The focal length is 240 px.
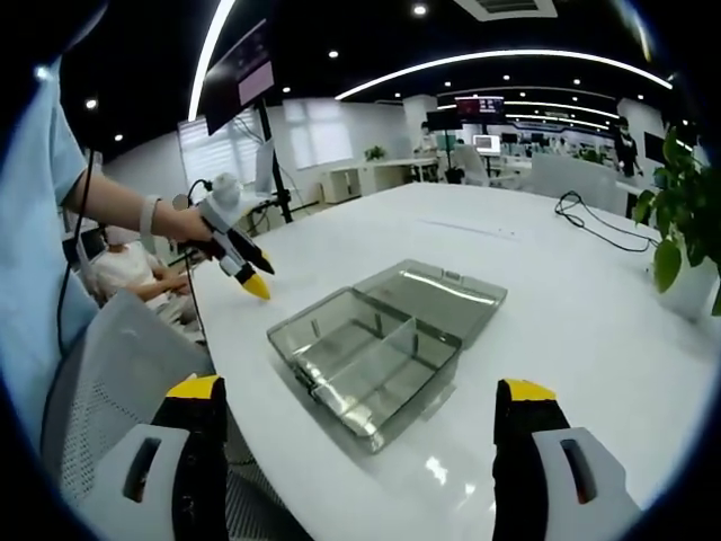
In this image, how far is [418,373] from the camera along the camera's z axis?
217 mm

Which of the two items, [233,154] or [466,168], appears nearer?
[466,168]

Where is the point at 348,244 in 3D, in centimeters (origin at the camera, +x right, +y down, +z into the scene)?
(-3.0, -7.5, 56.0)

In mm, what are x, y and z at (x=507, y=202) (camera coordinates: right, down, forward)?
(529, -266, 718)

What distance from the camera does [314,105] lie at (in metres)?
4.37

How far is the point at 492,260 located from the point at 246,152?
513.8cm

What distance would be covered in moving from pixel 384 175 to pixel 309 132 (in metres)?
2.24

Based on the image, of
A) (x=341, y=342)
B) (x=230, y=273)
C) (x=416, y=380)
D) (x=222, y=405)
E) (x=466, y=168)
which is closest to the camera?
(x=222, y=405)

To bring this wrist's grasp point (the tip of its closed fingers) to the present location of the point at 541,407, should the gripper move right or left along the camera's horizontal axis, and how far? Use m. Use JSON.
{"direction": "right", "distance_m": 0.069}

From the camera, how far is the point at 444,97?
4.42m

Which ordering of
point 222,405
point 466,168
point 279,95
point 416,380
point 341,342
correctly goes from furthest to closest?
point 279,95
point 466,168
point 341,342
point 416,380
point 222,405

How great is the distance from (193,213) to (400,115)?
6.94 meters

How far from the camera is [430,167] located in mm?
3802

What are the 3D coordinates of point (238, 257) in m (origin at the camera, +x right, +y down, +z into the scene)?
(-0.186, -0.028, 0.328)

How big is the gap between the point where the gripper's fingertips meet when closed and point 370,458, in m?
0.09

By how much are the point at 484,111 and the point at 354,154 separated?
12.371 ft

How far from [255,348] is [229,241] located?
0.16m

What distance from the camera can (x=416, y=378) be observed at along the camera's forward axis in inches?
8.38

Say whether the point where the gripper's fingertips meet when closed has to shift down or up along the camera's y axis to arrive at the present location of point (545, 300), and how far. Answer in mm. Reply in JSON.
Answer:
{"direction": "up", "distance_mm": 27}

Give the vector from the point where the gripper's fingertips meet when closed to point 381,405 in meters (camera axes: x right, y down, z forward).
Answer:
(0.014, 0.055, 0.067)

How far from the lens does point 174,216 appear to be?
269mm

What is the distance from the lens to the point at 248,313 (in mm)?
362

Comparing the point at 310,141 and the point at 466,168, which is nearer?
the point at 466,168

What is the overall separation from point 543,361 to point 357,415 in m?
0.20

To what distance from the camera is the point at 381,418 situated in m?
0.18

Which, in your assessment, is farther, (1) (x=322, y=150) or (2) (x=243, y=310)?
(1) (x=322, y=150)

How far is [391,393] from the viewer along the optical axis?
0.664ft
